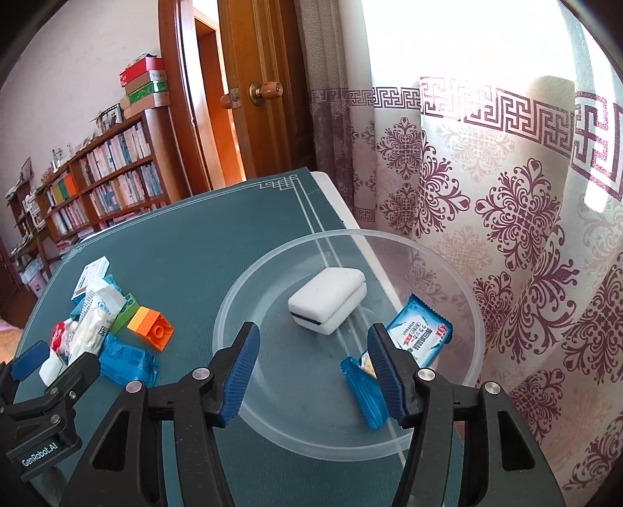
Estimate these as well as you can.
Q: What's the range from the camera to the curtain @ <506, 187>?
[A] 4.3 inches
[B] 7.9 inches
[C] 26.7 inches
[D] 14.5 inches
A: B
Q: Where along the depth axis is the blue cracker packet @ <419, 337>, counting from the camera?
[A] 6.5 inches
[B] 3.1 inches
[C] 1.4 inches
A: A
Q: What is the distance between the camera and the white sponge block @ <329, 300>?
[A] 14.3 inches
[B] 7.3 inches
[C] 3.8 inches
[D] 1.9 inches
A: B
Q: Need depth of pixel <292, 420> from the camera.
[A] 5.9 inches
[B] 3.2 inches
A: A
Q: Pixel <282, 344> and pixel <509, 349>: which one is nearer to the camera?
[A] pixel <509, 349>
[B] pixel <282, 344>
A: A
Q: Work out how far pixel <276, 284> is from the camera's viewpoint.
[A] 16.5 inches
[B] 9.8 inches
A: B
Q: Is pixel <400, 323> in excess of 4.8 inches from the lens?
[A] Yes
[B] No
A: A
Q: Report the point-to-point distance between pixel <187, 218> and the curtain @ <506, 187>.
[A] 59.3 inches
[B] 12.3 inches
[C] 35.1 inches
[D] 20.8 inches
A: D
